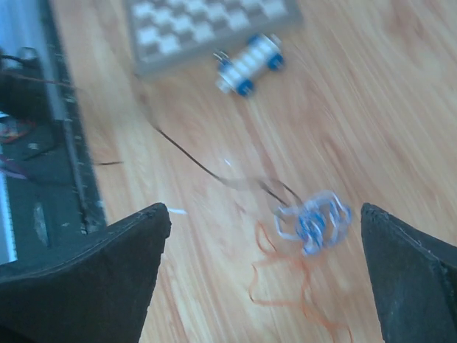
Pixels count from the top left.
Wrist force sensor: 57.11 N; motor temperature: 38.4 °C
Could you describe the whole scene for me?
Two dark gripper fingers reach over a light wooden surface towards a blue and white object, with thin orange strands and a dark cord-like strand beside it. Further back are a small blue and white item and a grey piece with a grid of pale squares. A dark area holding what look like wires is on the left.

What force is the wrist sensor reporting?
57.11 N

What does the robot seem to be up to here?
Reaching for a small tabletop object

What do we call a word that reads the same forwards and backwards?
It is called a palindrome.

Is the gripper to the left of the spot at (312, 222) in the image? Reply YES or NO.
YES

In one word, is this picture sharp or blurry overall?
Blurry

